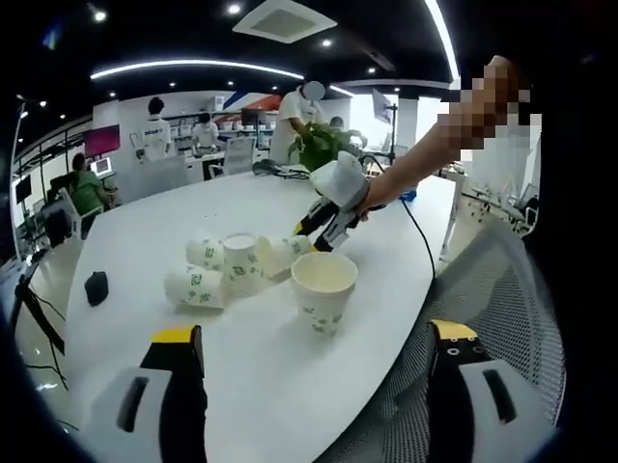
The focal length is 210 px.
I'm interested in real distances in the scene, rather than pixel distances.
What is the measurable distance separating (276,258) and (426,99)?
5994 mm

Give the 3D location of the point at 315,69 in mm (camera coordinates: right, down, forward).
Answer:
(46, -4130, 4016)

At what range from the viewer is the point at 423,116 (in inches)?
167.18

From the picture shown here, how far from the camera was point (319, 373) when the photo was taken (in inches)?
7.70

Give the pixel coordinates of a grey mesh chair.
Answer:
(502, 289)

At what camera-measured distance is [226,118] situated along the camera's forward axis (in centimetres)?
446.2

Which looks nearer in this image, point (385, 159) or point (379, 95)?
point (379, 95)

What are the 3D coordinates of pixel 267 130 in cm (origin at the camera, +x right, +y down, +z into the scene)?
(-112.6, -250.5, 454.5)

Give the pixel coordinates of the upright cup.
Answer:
[323, 289]

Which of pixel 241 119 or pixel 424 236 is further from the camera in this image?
pixel 241 119

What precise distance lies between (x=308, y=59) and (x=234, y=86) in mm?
2151

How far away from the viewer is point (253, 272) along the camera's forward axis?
299mm

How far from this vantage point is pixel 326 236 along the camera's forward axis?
1.148 feet

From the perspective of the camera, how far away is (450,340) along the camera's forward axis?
2.84 inches

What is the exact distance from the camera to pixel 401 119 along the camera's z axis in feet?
15.151

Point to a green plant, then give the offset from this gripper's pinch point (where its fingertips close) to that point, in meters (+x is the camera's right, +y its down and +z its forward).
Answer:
(314,145), offset (0.006, -0.426, 0.709)

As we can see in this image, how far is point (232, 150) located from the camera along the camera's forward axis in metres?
2.193

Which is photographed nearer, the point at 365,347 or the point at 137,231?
the point at 365,347

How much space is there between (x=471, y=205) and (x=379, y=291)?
4.738 metres

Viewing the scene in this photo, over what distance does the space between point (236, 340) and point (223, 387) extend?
0.233 ft

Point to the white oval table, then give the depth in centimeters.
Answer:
[261,376], 18.6 centimeters
